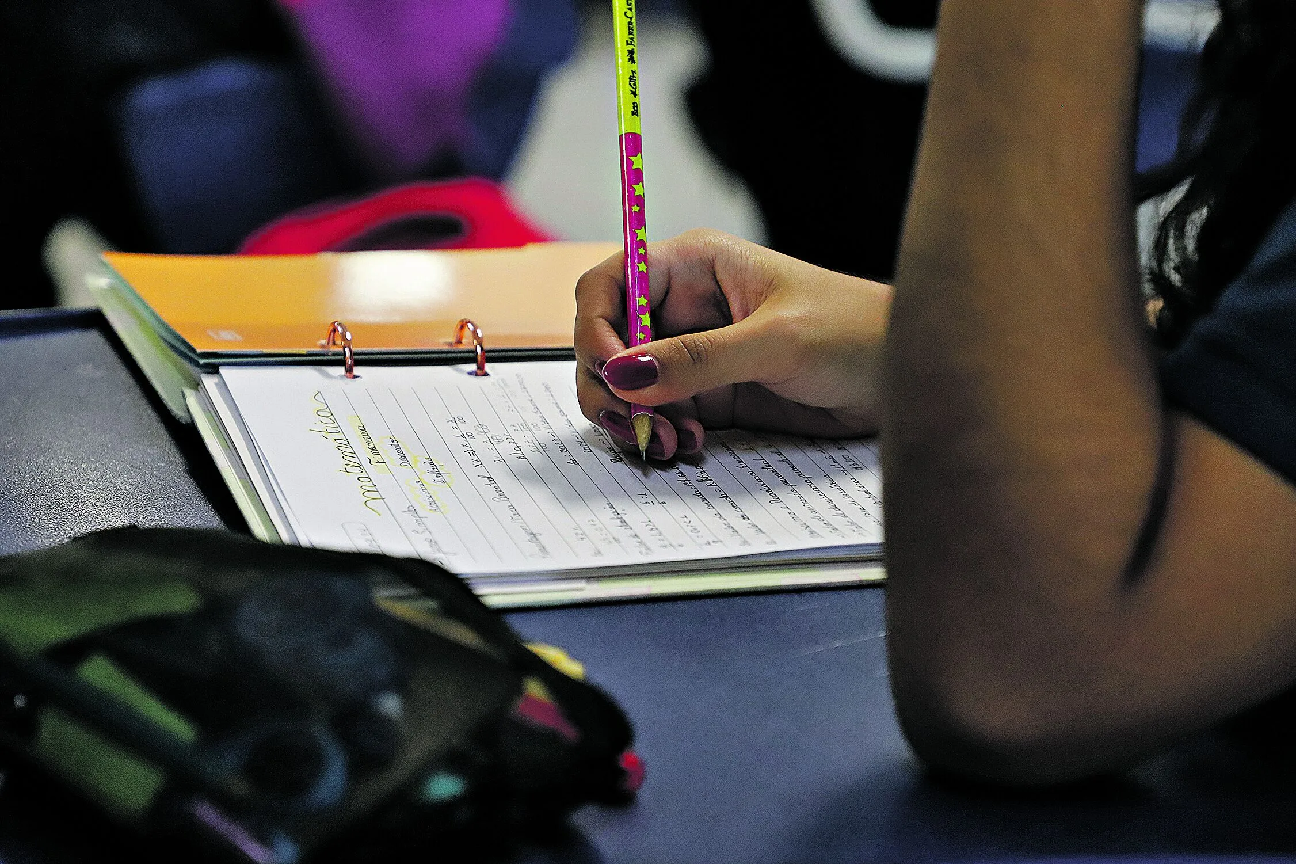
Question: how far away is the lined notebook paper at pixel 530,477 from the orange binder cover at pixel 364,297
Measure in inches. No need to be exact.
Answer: 8 inches

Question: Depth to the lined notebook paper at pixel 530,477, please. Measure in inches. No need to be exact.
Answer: 23 inches

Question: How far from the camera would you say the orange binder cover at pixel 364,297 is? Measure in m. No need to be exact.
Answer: 0.75 metres

